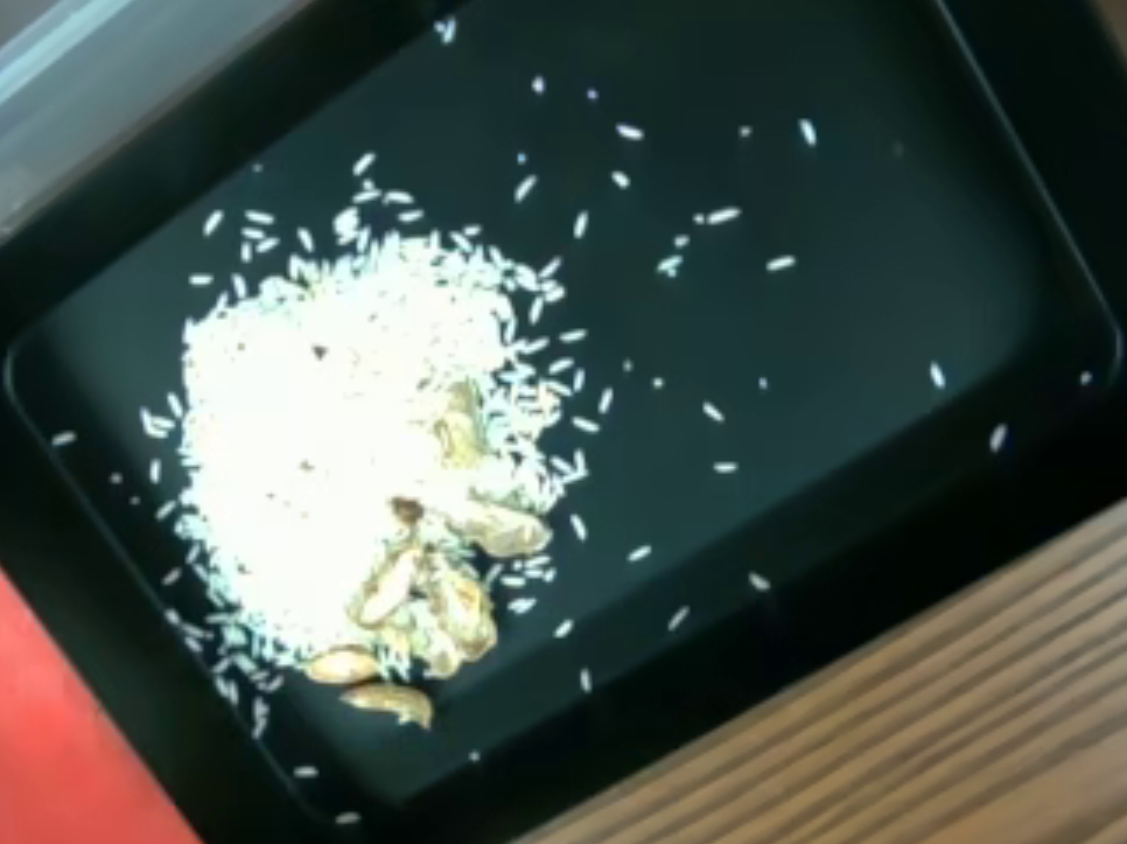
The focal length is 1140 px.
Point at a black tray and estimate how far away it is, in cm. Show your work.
Position in the image: (988, 222)
Edges: (44, 619), (1099, 25)
Size in the image = sqrt((1099 - 44)**2 + (619 - 25)**2) = 1211 px
Real size ~ 27.3 cm
Distance from the camera = focal length * real size / size in the image = 1140 * 27.3 / 1211 = 25.7 cm
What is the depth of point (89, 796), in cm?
33.3
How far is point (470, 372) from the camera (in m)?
0.290
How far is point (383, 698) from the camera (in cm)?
31.3
